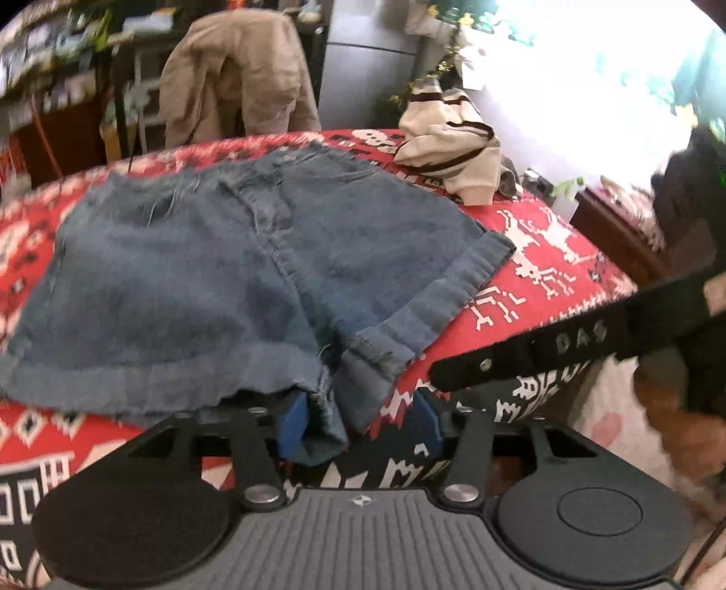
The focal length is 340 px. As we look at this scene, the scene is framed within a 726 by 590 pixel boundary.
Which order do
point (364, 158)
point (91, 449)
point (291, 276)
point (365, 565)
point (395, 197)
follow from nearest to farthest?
point (365, 565) < point (91, 449) < point (291, 276) < point (395, 197) < point (364, 158)

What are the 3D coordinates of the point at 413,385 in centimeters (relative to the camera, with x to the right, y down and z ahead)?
(3.5, 4.7, 23.1)

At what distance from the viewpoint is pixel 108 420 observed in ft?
0.551

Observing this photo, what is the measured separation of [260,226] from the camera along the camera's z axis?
0.302 meters

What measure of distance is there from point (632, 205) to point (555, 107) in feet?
1.841

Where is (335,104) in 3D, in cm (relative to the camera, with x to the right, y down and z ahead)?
(-13.9, -105.5, 143.6)

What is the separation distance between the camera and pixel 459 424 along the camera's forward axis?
0.096 metres

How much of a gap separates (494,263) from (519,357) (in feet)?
0.754

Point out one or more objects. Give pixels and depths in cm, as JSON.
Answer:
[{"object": "cream striped garment", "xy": [454, 145], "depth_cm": 40.1}, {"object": "red patterned cloth", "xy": [545, 254], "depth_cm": 38.4}, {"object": "tan garment", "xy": [236, 77], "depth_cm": 84.3}]

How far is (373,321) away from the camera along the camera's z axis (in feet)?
0.819

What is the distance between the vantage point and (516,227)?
41.7 cm

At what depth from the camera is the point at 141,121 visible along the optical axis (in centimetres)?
126.6

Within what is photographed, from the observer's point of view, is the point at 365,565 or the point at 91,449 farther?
the point at 91,449

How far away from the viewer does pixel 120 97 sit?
94.0cm

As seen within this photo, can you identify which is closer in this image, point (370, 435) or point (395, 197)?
point (370, 435)

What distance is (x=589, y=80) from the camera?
27.56 inches

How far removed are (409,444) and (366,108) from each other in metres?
1.753

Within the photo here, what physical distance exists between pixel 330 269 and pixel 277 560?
0.816ft
